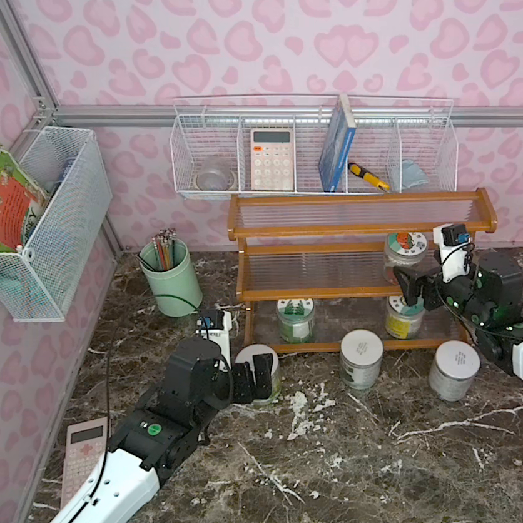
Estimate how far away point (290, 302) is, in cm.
98.9
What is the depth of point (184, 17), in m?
0.847
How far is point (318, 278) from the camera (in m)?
1.191
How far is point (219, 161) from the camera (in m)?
1.014
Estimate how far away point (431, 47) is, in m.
0.895
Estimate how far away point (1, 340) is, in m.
0.841
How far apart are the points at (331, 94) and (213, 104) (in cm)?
24.6
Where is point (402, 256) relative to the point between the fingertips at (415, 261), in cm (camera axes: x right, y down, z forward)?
-2.1, -1.0, 1.5
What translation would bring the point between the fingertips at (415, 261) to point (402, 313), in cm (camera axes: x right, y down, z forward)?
-0.6, 10.2, 9.6
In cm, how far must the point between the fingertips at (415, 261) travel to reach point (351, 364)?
23.2
